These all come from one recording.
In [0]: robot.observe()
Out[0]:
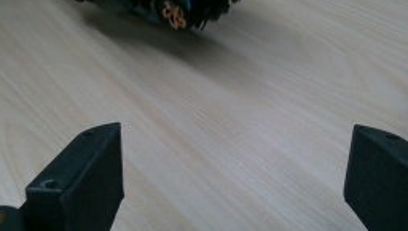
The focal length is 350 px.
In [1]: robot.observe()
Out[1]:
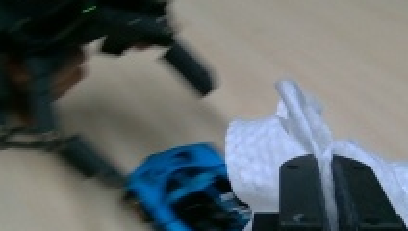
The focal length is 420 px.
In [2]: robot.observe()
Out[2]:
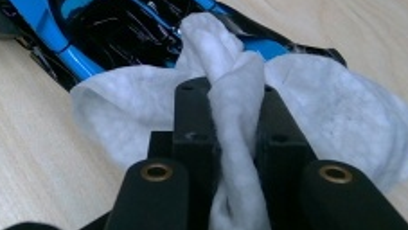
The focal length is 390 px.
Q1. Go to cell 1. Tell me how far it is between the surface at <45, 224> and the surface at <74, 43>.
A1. 5 inches.

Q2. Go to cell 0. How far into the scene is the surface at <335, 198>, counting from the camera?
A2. 6 inches.

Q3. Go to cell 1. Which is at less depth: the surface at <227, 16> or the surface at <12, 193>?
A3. The surface at <12, 193>.

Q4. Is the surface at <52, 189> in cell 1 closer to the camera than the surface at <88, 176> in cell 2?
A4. No.

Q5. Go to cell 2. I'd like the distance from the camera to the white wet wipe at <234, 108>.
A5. 3 inches.

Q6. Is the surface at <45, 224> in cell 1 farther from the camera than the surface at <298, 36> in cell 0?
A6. Yes.

